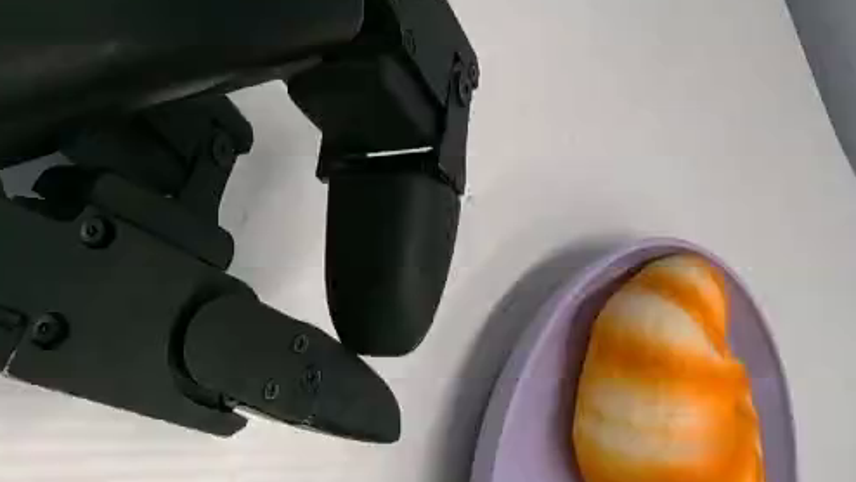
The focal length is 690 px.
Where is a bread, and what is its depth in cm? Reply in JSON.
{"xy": [666, 429], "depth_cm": 22.7}
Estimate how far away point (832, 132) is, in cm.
42.3
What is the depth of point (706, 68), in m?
0.337
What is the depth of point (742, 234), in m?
0.346
